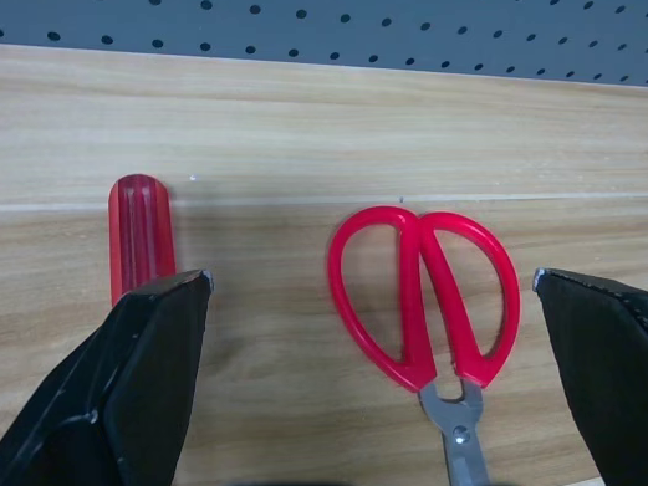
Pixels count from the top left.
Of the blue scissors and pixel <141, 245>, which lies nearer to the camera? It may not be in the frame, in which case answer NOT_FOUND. NOT_FOUND
Does this frame include the red scissors? Return a boolean. true
